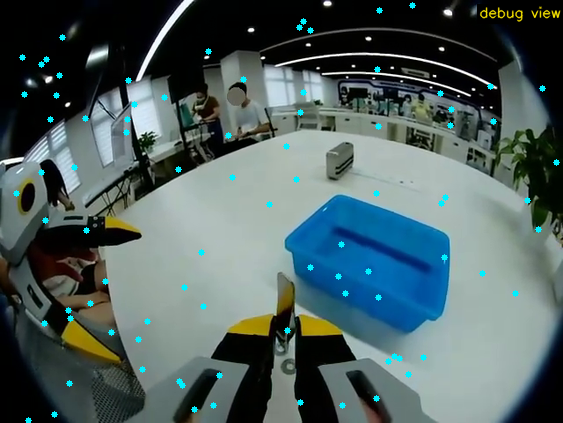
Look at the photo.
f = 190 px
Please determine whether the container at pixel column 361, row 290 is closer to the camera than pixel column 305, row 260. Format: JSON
{"value": true}

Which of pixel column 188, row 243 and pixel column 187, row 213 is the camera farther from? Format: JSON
{"value": "pixel column 187, row 213"}

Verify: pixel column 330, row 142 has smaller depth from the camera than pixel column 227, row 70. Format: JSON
{"value": true}

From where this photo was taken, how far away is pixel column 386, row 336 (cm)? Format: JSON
{"value_cm": 13.5}

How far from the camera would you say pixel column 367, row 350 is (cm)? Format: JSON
{"value_cm": 13.0}

